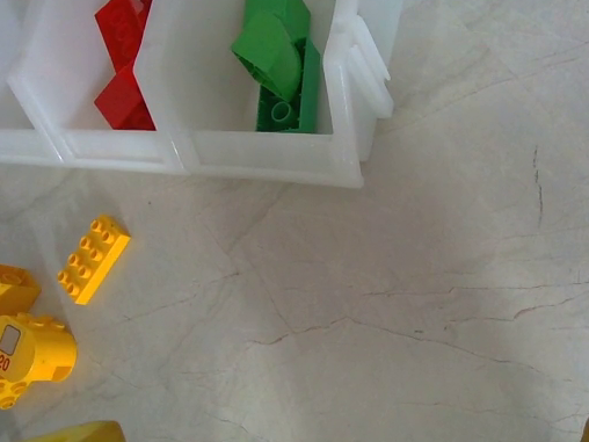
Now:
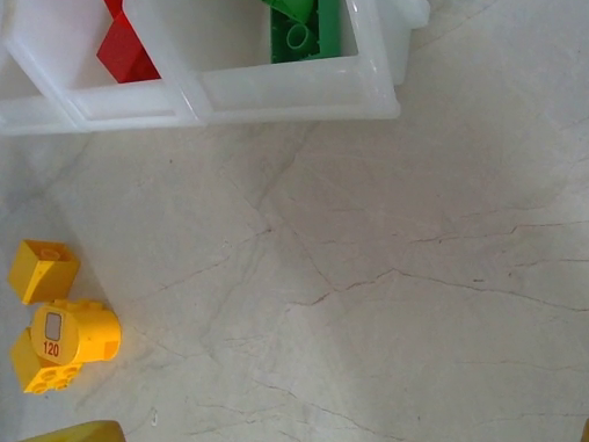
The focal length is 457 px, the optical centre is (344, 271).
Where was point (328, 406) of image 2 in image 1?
[276, 440]
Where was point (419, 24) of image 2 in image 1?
[383, 116]
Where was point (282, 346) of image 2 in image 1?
[238, 381]
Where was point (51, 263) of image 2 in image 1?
[11, 287]
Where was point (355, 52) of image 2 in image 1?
[330, 132]
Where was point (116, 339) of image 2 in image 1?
[69, 364]
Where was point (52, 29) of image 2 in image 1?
[57, 75]
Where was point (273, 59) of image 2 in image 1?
[257, 127]
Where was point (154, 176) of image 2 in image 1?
[131, 215]
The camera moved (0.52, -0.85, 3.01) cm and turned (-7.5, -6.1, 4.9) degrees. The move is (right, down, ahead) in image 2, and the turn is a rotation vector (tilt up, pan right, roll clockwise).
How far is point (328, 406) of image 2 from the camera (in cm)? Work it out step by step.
Same point in image 1: (276, 440)
Lens distortion: small
Without the rotation = (276, 440) rotated by (7.5, 6.1, -4.9) degrees = (338, 377)
Parallax in y = 377 - 406 = -29 px
Pixels from centre = 377 - 271 = 106 px
Depth = (focal length × move down - pixels from centre × move ahead) / parallax = (457 × (-0.85) - 106 × 3.01) / (-29) = (-388.45 - 319.06) / (-29) = -707.51 / (-29) = 24.4 cm
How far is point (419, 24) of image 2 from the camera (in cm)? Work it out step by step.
Same point in image 1: (383, 116)
Lens distortion: small
Without the rotation = (383, 116) rotated by (7.5, 6.1, -4.9) degrees = (419, 38)
Parallax in y = 38 - 24 = 14 px
Pixels from centre = 38 - 271 = -233 px
Depth = (focal length × move down - pixels from centre × move ahead) / parallax = (457 × (-0.85) - (-233) × 3.01) / 14 = (-388.45 - (-701.33)) / 14 = 312.88 / 14 = 22.3 cm
